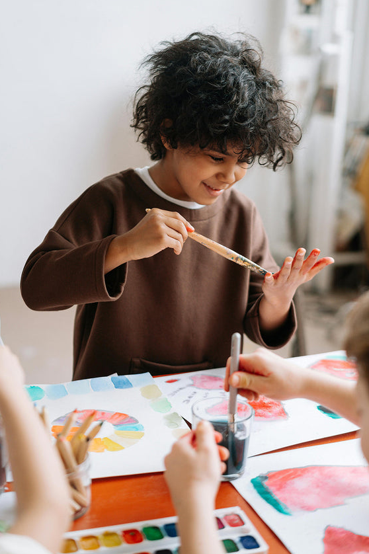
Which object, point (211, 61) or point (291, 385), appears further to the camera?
point (211, 61)

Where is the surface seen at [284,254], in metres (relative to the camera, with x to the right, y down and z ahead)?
(0.52, -0.12, 2.93)

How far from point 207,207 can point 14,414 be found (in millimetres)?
714

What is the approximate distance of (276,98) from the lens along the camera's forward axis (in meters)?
1.05

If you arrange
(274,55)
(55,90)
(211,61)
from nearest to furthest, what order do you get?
1. (211,61)
2. (55,90)
3. (274,55)

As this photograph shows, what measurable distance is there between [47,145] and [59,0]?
0.52 metres

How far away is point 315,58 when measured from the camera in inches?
107

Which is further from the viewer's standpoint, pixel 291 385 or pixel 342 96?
pixel 342 96

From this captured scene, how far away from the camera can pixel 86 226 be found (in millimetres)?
1079

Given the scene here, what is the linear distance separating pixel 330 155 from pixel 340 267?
0.67 metres

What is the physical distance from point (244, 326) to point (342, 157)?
2031 mm

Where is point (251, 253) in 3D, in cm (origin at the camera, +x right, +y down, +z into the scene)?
(14, -5, 120)

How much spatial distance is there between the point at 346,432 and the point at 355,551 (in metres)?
0.23

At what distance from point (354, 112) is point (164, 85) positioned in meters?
2.29

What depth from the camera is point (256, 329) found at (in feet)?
3.68

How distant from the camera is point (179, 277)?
3.73ft

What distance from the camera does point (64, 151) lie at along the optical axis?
2231mm

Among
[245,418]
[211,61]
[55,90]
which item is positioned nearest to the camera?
[245,418]

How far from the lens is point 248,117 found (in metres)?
0.97

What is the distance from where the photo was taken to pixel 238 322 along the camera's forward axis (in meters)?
1.18

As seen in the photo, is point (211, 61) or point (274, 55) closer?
point (211, 61)

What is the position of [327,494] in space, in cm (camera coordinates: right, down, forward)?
(17, 26, 69)

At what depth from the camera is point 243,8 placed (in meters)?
2.41
